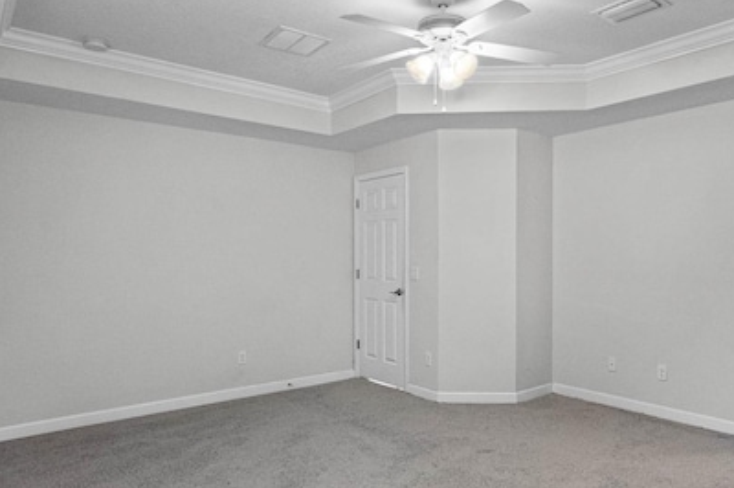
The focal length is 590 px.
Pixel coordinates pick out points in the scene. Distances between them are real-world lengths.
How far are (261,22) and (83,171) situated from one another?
2066 mm

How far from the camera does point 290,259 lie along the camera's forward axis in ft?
19.0

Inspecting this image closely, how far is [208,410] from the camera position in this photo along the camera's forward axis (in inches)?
199

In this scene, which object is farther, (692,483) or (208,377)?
(208,377)

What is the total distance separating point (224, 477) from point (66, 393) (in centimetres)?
186

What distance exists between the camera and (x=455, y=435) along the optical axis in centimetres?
407

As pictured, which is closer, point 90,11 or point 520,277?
point 90,11

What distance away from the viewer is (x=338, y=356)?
6078 millimetres

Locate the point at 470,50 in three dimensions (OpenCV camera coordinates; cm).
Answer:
(58, -107, 322)

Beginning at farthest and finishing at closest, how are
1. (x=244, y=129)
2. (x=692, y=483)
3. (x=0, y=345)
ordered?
(x=244, y=129) → (x=0, y=345) → (x=692, y=483)

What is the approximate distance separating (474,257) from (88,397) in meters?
3.21

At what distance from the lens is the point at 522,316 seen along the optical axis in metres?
4.96

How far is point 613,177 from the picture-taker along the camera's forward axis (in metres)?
4.69

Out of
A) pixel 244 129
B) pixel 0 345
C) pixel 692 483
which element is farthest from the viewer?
pixel 244 129

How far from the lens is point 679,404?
4195mm

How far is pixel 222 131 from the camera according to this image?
5.35 metres

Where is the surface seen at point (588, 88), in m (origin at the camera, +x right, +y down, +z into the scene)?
(1.66, -1.16, 4.24)

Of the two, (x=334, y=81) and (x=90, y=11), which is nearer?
(x=90, y=11)

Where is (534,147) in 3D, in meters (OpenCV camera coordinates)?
(1.48, -0.84, 5.03)

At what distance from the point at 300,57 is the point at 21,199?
225cm

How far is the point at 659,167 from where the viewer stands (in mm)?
4350

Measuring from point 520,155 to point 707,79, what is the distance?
167 centimetres

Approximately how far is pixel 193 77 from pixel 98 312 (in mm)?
1950
